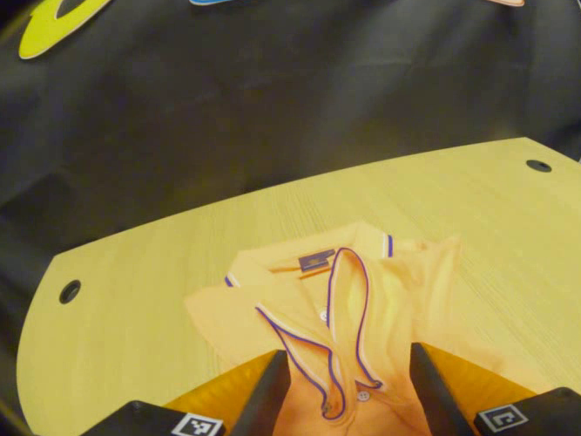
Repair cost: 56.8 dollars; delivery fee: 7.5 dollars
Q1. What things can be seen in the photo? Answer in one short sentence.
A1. There is an orange shirt on a light wooden table, a black backdrop with colourful shapes, and two gripper fingers with square markers.

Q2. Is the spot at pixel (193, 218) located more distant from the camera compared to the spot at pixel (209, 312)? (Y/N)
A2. Y

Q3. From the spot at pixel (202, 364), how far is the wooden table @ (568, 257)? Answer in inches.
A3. 16.1 inches

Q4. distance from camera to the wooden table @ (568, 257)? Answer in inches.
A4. 7.4 inches

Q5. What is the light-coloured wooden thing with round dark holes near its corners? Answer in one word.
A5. Table

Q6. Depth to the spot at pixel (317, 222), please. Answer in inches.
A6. 15.1 inches

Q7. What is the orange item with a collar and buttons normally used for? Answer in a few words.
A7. Wearing on the upper body

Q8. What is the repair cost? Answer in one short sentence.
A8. The repair cost is 56.8 dollars.

